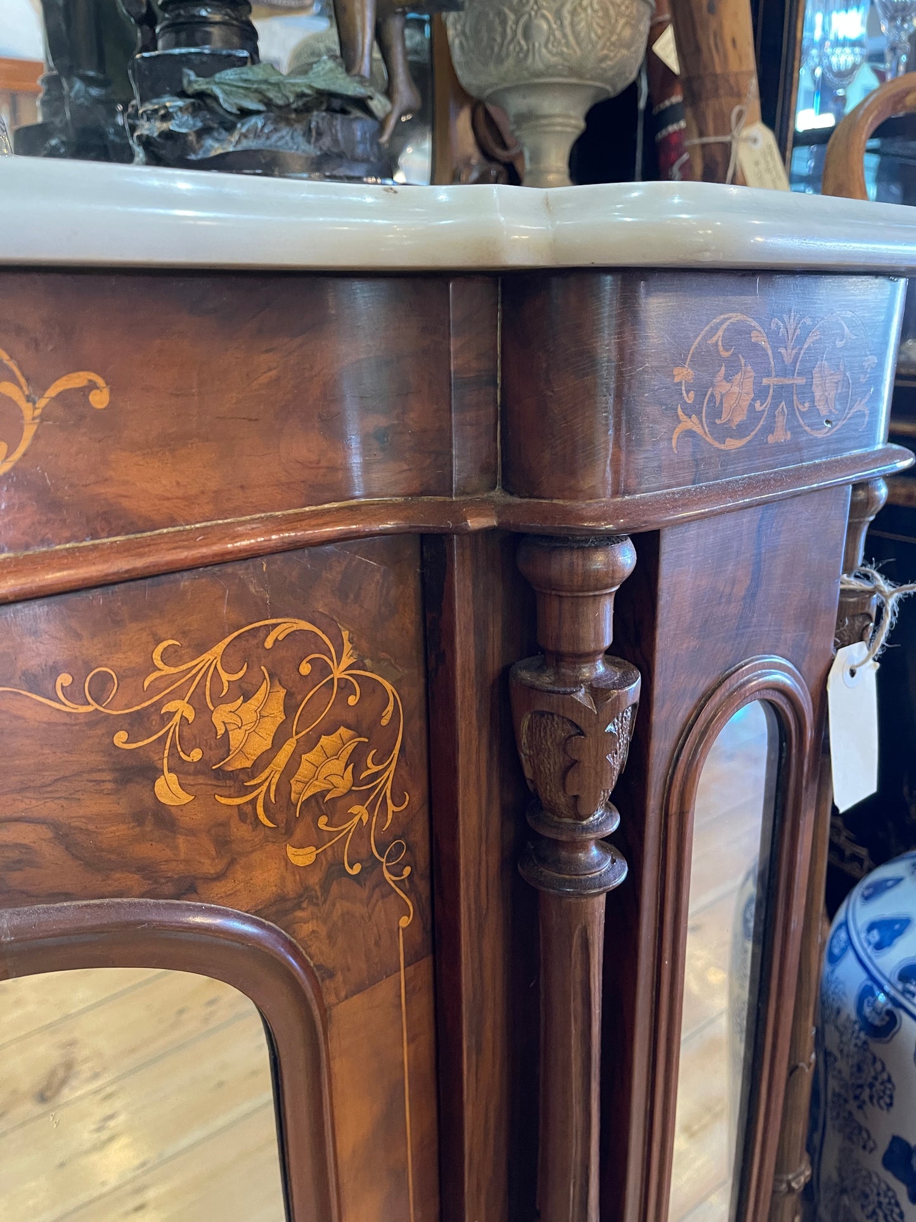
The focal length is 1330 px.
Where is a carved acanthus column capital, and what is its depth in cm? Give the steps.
Pixel: (573, 713)
Endpoints: (570, 893), (575, 541)
Apparent size = sqrt((575 - 570)^2 + (893 - 541)^2) = 352 px
Physical size: about 12.7 cm
Distance from the camera = focal length * physical size / apparent size = 1330 * 12.7 / 352 = 48.0 cm
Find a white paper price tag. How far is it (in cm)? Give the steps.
Pixel: (852, 725)
Endpoints: (852, 645), (852, 805)
Apparent size = 805 - 645 = 160 px
Physical size: about 7.6 cm
Distance from the camera = focal length * physical size / apparent size = 1330 * 7.6 / 160 = 63.2 cm
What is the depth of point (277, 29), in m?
0.582
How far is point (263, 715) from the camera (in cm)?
44.4
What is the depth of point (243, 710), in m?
0.439
